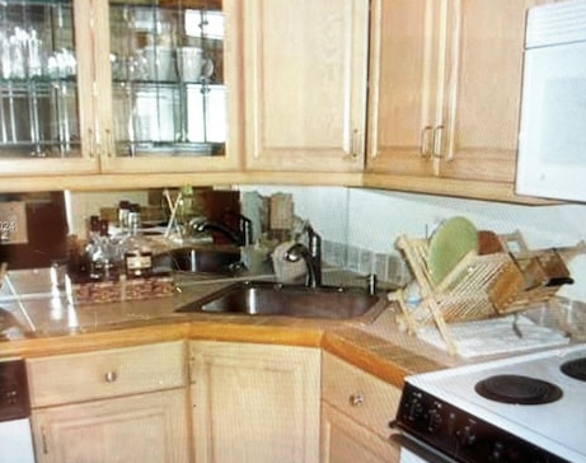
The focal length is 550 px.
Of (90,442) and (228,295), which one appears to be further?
(228,295)

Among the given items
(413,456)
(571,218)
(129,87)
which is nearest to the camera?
(413,456)

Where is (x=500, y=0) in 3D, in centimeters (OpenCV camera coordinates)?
(42, -47, 116)

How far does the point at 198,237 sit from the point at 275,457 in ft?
2.46

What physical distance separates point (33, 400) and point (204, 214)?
79cm

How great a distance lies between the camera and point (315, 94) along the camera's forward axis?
5.11ft

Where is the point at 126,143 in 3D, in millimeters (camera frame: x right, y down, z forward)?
(-466, -247, 1527)

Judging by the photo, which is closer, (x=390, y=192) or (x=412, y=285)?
(x=412, y=285)

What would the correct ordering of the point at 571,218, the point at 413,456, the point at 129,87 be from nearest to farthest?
the point at 413,456 < the point at 571,218 < the point at 129,87

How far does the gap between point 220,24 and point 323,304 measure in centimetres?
88

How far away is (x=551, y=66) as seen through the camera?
0.99 meters

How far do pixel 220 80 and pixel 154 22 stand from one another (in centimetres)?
25

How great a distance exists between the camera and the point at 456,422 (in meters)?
0.96

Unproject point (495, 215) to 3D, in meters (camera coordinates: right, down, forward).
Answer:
(0.52, -0.04, 1.46)

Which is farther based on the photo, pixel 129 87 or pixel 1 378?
pixel 129 87

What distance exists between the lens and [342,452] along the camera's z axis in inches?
51.7

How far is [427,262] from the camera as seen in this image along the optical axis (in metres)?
1.27

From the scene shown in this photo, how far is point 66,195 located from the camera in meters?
1.61

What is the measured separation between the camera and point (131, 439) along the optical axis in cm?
136

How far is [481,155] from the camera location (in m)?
1.22

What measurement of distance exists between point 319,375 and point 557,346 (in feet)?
1.75

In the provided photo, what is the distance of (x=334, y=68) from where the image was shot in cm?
153

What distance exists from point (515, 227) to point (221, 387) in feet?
2.75
